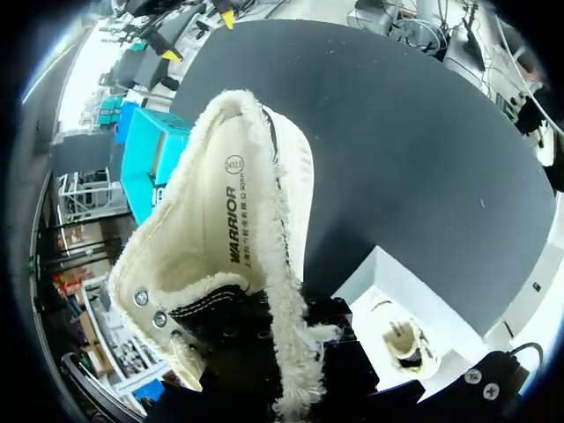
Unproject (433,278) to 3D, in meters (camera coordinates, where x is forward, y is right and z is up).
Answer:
(0.236, 0.255, -0.109)

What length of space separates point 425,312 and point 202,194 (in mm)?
252

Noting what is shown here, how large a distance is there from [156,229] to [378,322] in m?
0.35

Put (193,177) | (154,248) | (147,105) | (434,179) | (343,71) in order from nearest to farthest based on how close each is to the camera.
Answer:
1. (154,248)
2. (193,177)
3. (434,179)
4. (343,71)
5. (147,105)

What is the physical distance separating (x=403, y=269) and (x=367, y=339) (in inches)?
6.68

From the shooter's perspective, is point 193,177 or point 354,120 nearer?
point 193,177

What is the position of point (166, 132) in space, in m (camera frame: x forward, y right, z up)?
(0.273, -0.226, 0.158)

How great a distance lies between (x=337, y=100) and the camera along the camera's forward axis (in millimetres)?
276

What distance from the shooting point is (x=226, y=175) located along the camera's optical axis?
10.4cm

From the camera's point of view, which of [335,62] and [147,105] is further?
[147,105]

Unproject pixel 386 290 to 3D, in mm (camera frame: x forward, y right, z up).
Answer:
(157, 100, -74)

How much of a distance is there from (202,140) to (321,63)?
32.8 cm

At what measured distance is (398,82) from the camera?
0.708 ft

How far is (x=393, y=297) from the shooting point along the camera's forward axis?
0.487 ft

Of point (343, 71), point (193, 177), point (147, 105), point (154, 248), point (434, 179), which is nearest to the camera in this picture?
point (154, 248)

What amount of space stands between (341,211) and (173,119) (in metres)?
0.51

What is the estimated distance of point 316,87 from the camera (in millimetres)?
287

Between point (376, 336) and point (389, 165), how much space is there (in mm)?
312

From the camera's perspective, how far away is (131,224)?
7.991ft

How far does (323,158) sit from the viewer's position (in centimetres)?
30.7

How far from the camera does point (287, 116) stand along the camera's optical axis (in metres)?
0.33

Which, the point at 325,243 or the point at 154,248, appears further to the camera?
the point at 325,243

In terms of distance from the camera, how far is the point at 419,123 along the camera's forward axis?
0.22 meters
